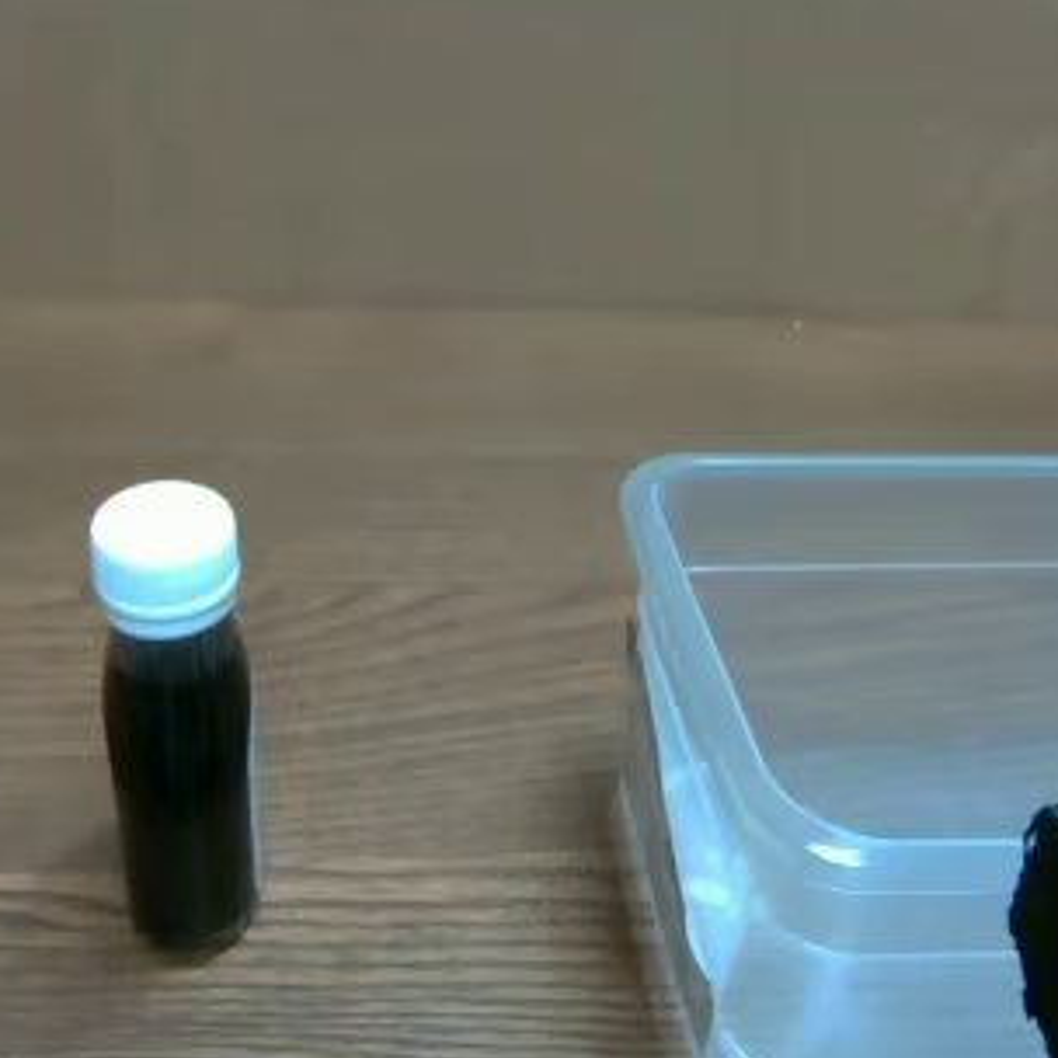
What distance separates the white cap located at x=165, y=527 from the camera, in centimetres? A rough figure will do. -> 24 cm
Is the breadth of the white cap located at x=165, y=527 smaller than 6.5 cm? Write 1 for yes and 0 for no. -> 1
